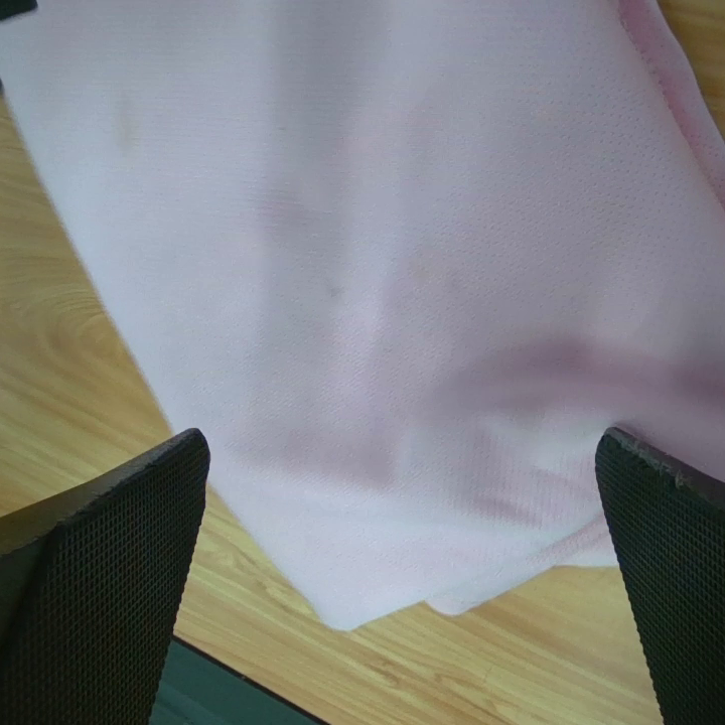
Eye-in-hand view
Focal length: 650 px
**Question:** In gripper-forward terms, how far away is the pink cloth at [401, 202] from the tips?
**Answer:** Still 5.8 cm.

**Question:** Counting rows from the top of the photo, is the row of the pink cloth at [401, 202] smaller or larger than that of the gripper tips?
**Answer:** The row number is smaller for the pink cloth at [401, 202].

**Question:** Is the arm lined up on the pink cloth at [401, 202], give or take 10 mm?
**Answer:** no

